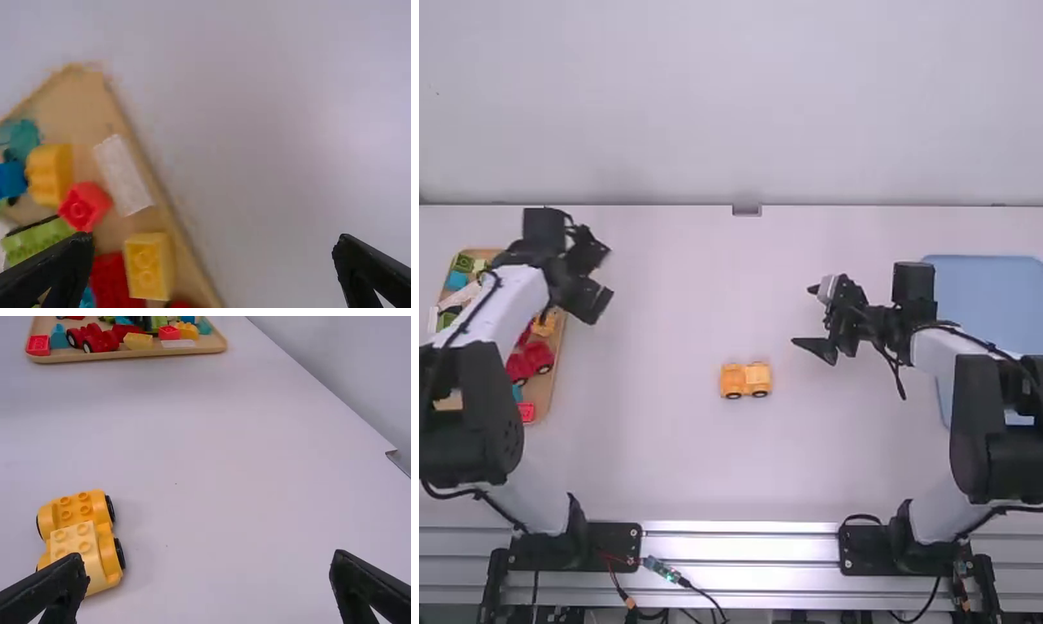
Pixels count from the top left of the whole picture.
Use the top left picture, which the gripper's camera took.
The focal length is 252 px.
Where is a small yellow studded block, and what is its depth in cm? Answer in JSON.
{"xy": [146, 265], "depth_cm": 19.4}
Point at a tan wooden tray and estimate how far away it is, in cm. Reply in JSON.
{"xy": [78, 116], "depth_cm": 22.5}
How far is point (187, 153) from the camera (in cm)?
20.1
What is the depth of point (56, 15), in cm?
22.3
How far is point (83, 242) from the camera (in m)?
0.088
